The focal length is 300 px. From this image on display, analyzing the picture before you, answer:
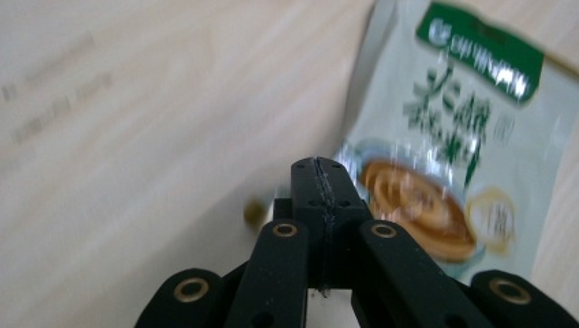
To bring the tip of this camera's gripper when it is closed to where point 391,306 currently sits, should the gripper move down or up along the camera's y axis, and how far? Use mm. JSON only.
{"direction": "down", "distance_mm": 20}

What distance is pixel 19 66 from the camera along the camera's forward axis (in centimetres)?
14.9

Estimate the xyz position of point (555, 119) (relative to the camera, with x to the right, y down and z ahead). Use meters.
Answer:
(0.149, -0.025, 0.165)

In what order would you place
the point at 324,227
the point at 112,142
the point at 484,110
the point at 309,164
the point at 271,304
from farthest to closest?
the point at 484,110
the point at 112,142
the point at 309,164
the point at 324,227
the point at 271,304

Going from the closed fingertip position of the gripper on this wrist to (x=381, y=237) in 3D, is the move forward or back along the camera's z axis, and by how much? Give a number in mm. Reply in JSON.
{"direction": "back", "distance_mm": 42}

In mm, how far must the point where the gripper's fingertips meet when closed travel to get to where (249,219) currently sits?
41

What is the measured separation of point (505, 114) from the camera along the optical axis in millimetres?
164

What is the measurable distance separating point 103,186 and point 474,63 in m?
0.210

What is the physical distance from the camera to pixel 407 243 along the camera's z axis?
0.228 ft

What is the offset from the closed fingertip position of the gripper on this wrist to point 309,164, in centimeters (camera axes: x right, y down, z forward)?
(-0.2, -0.7, 0.5)

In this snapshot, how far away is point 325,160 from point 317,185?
0.033 meters

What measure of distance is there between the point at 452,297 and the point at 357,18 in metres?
0.168

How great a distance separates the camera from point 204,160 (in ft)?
0.473

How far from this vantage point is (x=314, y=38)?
0.559 ft

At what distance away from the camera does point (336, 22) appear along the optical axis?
175 millimetres

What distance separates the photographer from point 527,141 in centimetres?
16.0

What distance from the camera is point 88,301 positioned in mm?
122

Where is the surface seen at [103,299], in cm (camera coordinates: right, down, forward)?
(-7.8, 5.7, 12.3)

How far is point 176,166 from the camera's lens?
0.467 feet

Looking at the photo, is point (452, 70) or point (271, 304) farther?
point (452, 70)

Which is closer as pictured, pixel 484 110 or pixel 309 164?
pixel 309 164

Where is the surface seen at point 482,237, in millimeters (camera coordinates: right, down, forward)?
(93, 35, 142)

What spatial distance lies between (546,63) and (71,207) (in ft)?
0.882

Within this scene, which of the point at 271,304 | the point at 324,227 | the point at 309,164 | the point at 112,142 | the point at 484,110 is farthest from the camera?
the point at 484,110

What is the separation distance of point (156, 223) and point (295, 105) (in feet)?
0.291

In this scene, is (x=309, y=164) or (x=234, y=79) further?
(x=234, y=79)

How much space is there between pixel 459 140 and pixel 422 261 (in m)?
0.119
